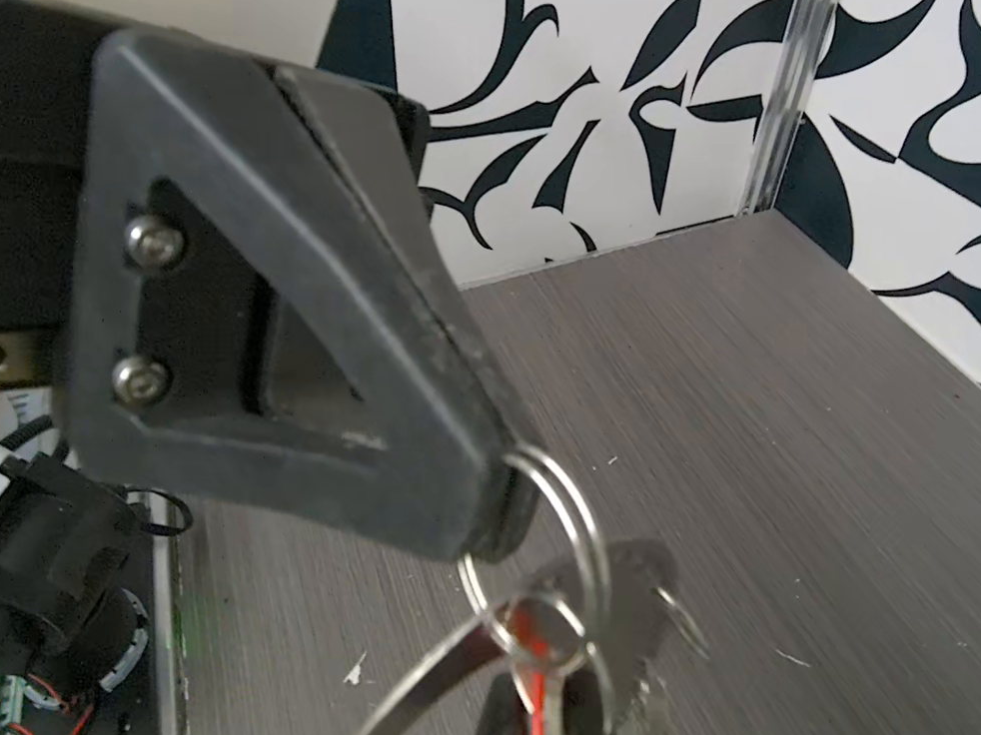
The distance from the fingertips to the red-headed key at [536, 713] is 14 mm.
